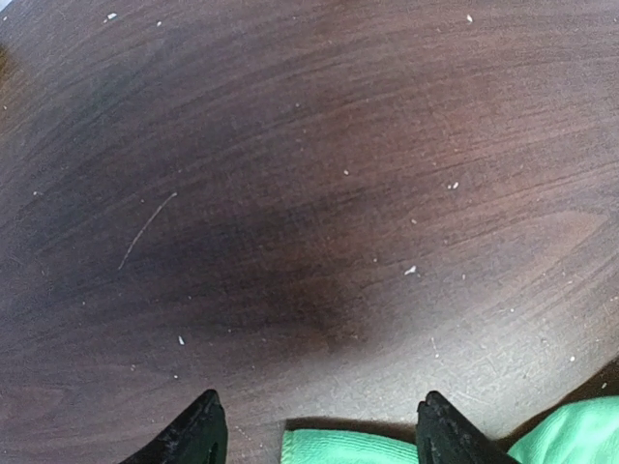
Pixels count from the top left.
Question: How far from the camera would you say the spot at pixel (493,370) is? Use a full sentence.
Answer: In this image, the depth of the spot at pixel (493,370) is roughly 14.4 centimetres.

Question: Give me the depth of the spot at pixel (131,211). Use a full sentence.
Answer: Relative to the camera, the spot at pixel (131,211) sits at a depth of 16.0 centimetres.

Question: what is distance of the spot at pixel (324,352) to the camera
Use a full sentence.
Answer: The depth of the spot at pixel (324,352) is 15.0 centimetres.

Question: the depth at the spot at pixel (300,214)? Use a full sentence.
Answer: Relative to the camera, the spot at pixel (300,214) sits at a depth of 15.4 centimetres.

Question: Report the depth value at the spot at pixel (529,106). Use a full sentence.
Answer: Measured from the camera, the spot at pixel (529,106) is 14.9 centimetres away.

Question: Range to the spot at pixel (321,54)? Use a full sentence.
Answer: The depth of the spot at pixel (321,54) is 15.8 centimetres.

